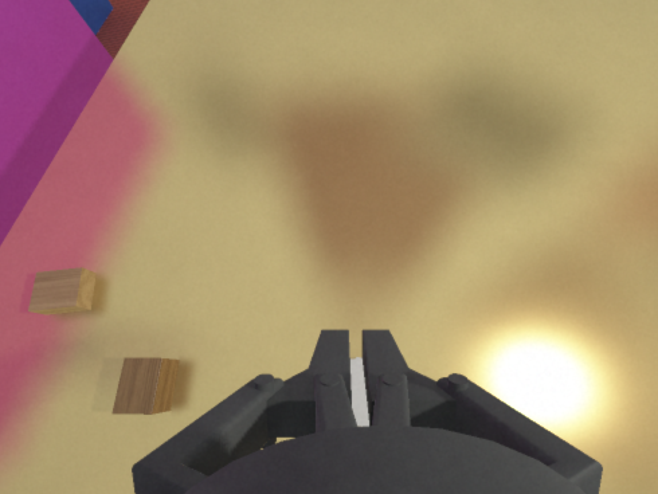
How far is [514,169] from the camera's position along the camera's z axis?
33.2cm

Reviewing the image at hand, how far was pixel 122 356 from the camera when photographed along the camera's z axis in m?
0.293

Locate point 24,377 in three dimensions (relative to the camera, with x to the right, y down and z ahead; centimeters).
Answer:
(-24.7, 10.7, 29.2)

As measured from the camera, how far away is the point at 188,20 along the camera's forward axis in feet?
1.413

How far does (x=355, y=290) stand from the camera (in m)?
0.300

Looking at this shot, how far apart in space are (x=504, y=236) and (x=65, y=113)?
83.4 cm

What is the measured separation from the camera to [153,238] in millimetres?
329

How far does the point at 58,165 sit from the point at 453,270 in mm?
404

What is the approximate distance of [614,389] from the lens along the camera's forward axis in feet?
0.849

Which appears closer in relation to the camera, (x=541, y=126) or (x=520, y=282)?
(x=520, y=282)

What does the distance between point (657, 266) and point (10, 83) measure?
930 millimetres

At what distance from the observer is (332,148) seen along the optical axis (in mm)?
353

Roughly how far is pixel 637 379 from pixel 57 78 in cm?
96.6

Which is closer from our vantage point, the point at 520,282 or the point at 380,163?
the point at 520,282

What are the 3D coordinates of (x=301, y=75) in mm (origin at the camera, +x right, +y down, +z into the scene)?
(-30, -192, 390)

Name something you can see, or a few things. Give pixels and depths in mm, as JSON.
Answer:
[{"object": "block", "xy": [145, 385], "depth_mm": 256}]

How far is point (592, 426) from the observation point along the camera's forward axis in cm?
25.1
